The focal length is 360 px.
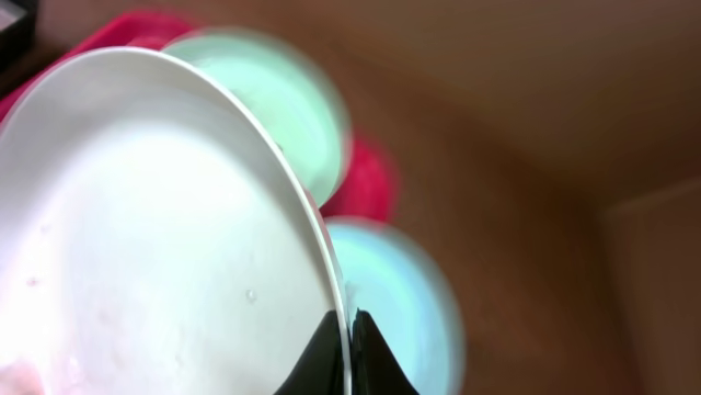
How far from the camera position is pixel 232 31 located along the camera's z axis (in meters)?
0.38

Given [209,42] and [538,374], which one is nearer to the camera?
[209,42]

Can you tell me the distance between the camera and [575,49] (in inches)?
19.40

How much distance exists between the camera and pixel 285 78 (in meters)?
0.37

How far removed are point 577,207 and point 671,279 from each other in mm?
194

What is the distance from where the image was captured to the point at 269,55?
0.37 metres

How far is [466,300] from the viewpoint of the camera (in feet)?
1.29

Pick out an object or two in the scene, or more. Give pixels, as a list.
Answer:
- plate [144,252]

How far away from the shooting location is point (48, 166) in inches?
4.96

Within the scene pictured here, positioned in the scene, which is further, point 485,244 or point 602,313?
point 602,313

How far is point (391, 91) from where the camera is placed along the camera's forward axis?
0.48m

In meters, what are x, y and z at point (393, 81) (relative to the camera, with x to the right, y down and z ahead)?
(0.064, -0.158, 0.490)

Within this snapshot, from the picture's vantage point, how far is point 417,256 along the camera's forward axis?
381 mm

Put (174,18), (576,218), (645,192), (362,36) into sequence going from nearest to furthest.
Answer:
(174,18) < (362,36) < (576,218) < (645,192)

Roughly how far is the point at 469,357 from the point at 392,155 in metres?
0.23

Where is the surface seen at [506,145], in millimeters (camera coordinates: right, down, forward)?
(263, -84, 584)

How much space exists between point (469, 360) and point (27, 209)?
0.37m

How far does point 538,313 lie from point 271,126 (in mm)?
398
